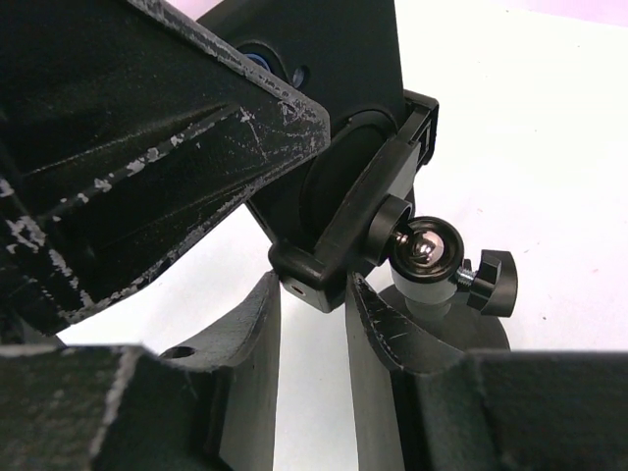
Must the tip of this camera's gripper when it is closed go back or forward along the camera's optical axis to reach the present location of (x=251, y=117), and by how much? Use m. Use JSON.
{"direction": "back", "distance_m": 0.053}

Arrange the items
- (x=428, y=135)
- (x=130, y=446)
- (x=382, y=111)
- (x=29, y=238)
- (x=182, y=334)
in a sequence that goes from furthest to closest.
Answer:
1. (x=182, y=334)
2. (x=428, y=135)
3. (x=382, y=111)
4. (x=29, y=238)
5. (x=130, y=446)

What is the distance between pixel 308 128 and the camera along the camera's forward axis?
112 millimetres

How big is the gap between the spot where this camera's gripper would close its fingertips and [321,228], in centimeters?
2.1

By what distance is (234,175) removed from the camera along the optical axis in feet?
0.315

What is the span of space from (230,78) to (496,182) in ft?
1.169

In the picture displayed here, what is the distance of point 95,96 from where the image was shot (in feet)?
0.235

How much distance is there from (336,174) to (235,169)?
0.058 metres

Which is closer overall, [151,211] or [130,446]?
[130,446]

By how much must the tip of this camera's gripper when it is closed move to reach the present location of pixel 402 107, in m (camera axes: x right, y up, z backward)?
(0.036, 0.071, -0.008)

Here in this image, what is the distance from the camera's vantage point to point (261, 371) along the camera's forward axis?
91 millimetres

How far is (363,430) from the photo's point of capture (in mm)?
98

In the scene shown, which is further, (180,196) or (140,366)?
(180,196)

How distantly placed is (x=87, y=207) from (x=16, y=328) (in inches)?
1.02

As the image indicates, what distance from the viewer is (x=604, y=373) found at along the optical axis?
3.3 centimetres

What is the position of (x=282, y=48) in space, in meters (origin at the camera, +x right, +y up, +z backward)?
(-0.010, 0.055, -0.110)

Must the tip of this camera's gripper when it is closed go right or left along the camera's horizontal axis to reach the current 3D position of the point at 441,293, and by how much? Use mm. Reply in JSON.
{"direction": "right", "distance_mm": 51}

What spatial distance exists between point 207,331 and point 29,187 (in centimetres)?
4.6

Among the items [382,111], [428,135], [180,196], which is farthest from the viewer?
[428,135]

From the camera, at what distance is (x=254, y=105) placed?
0.097 metres

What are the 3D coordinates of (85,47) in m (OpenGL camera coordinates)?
(-0.042, 0.035, -0.069)

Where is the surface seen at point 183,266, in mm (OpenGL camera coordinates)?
(-138, -29, -391)

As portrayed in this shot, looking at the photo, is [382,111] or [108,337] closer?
[382,111]

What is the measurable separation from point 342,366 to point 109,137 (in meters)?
0.273

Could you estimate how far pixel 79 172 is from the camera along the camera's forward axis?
0.238 ft

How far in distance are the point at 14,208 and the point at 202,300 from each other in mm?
314

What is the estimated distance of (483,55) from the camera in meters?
0.498
